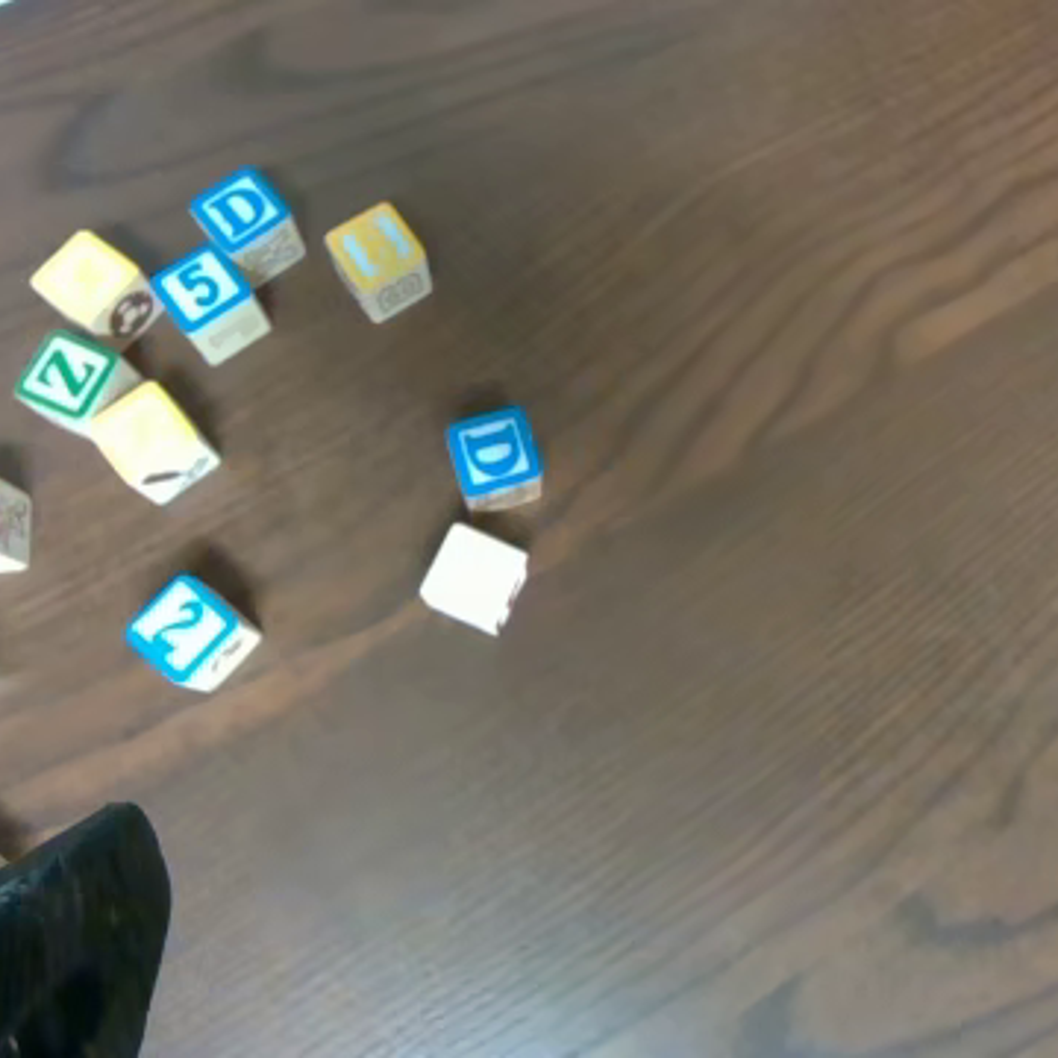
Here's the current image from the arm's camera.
### How wide do my fingers need to spread to hold the blue-faced cube near [192, 636] in cm? Leave out the unit.
4.0

### How wide do my fingers need to spread to hold the pale yellow-faced cube near [380, 263] in cm? Leave out the unit.
3.5

### what is distance of the blue-faced cube near [192, 636] to the camera
(Unit: cm) Leave out the unit.
34.3

